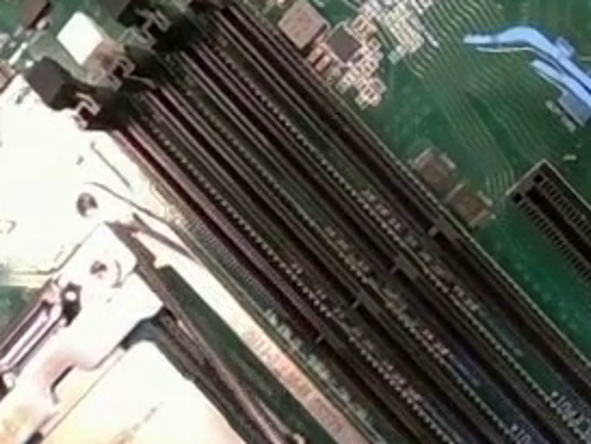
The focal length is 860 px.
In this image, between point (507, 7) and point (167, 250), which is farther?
point (167, 250)

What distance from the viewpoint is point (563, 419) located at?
15.7 cm

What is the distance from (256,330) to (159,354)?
2.1 centimetres

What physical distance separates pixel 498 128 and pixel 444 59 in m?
0.016

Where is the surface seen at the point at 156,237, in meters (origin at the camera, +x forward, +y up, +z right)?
(0.178, -0.003, -0.029)

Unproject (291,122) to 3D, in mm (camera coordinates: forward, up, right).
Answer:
(167, 19, -1)

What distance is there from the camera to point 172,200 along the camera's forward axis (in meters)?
0.173

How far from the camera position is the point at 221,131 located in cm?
17.1

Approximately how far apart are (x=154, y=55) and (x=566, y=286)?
0.091 metres

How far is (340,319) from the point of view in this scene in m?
0.167

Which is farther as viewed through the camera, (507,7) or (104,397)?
(104,397)

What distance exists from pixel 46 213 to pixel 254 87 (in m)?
0.054

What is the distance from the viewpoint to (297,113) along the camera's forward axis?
0.166 metres

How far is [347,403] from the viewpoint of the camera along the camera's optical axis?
0.554 ft

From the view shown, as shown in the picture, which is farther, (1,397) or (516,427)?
(1,397)

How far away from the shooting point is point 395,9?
16.2 centimetres

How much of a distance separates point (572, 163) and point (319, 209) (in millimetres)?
47

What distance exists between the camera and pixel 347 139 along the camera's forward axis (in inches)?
6.38

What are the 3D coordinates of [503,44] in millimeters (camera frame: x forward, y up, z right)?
(146, 29, 35)

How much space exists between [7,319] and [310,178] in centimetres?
7.7

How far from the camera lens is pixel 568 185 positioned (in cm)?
15.5
